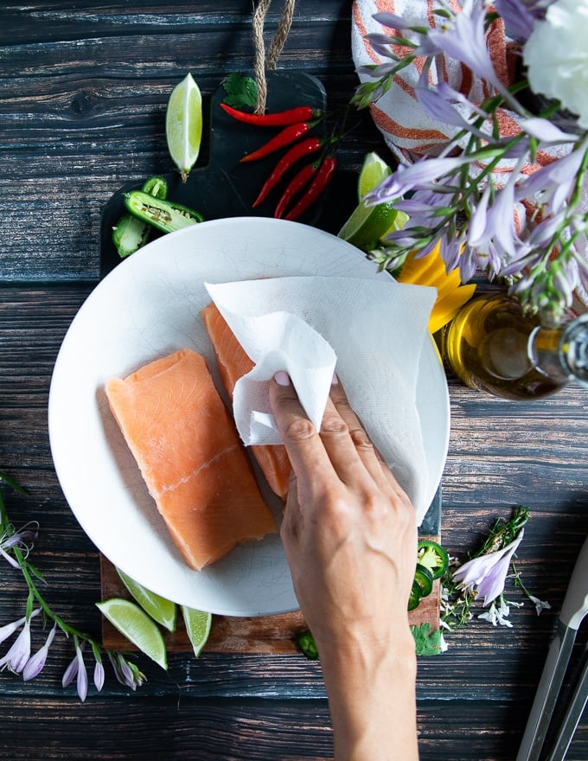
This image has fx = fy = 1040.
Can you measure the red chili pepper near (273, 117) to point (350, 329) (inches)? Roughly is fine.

Close to 6 in.

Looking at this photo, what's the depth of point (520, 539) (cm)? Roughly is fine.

Roughly 74 cm.

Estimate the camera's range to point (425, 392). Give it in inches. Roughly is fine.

About 26 in.

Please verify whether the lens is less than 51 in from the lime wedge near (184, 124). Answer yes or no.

Yes

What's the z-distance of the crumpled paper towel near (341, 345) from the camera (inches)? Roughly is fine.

Close to 25 in.

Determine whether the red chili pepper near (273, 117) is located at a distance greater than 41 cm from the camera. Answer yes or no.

Yes

